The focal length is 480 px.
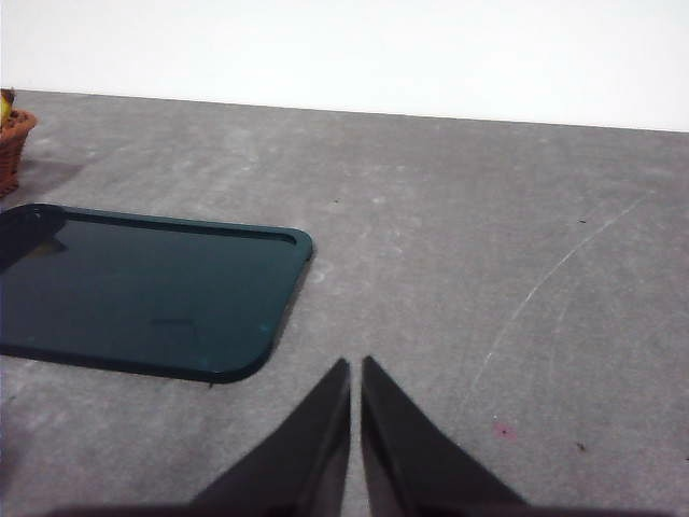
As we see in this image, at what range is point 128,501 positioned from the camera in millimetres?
213

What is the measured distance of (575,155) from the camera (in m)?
0.575

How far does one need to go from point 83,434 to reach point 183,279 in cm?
12.8

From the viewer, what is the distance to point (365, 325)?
1.032 feet

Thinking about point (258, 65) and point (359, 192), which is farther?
point (258, 65)

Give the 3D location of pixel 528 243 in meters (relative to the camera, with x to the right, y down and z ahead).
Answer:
(0.146, -0.011, 0.405)

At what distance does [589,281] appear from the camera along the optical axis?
361mm

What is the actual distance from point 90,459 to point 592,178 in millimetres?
510

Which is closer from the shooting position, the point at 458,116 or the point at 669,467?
the point at 669,467

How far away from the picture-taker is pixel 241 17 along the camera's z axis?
25.83 inches

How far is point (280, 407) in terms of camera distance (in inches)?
10.16

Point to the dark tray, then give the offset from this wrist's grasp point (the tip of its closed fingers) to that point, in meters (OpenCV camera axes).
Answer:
(139, 290), offset (-0.148, -0.007, 0.212)

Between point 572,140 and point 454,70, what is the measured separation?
17.7 cm

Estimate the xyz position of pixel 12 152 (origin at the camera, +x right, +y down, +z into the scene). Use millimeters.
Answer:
(-307, -95, 439)

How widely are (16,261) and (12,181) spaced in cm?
14.1

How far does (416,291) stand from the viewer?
346 millimetres

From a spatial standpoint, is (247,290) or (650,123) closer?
(247,290)

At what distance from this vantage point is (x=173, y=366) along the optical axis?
0.271 meters
